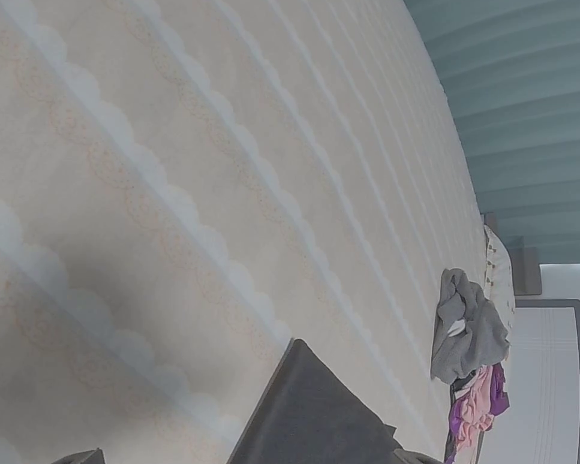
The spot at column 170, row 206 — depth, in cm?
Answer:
Its depth is about 16.8 centimeters.
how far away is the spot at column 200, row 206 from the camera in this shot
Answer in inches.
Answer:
The depth is 7.2 inches.
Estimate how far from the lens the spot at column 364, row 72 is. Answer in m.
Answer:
Around 0.438 meters.
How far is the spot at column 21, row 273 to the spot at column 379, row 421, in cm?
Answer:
About 35.4 centimeters, straight-line.
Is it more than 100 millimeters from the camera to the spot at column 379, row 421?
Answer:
Yes
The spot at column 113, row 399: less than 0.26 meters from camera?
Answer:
Yes
